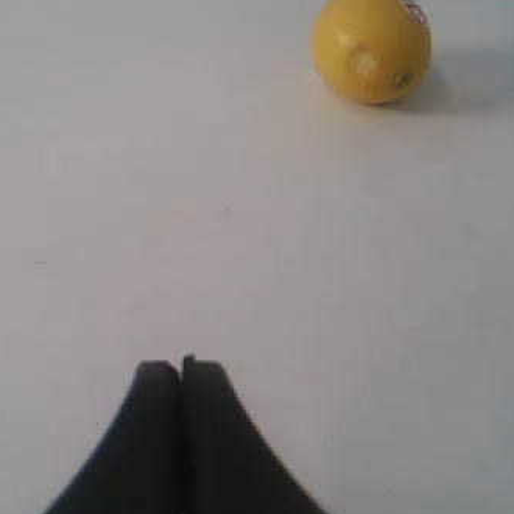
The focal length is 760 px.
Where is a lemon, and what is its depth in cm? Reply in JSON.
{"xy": [369, 30], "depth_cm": 36.4}
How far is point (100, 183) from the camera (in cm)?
36.3
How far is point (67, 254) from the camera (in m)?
0.327
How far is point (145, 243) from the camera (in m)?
0.329
